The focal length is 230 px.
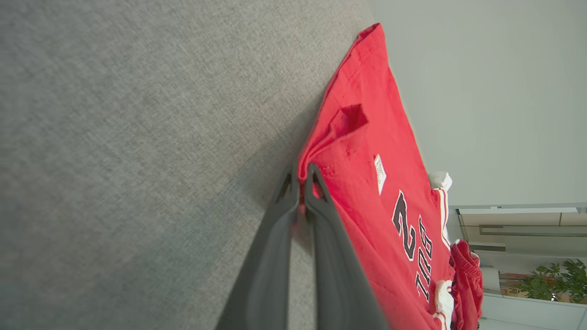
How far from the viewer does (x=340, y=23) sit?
0.661ft

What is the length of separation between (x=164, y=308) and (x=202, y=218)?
0.04 meters

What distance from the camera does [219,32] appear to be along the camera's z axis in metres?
0.11

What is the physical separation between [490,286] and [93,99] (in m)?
4.87

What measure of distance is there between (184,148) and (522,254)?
449.7 centimetres

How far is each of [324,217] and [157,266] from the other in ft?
0.24

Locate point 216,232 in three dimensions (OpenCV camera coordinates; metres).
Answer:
(-0.037, 0.036, 0.105)

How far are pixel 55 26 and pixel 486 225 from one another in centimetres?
409.7

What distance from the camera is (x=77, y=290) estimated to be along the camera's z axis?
7.6 centimetres

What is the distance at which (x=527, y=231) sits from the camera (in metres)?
2.69

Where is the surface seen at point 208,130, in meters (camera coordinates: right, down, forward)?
(-0.040, -0.011, 0.103)

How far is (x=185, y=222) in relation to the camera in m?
0.10

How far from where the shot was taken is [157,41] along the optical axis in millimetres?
90

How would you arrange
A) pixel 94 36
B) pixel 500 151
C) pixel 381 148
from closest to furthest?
pixel 94 36, pixel 381 148, pixel 500 151

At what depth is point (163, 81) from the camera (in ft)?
0.30

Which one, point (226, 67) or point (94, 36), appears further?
point (226, 67)

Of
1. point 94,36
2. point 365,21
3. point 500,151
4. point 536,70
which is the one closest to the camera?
point 94,36

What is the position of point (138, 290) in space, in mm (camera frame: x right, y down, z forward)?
(-64, 55, 87)

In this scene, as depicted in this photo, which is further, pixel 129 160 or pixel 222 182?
pixel 222 182

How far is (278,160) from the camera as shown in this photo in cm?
12.8

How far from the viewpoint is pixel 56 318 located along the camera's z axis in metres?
0.07

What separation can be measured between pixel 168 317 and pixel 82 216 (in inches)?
2.26

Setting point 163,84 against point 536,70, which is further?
point 536,70
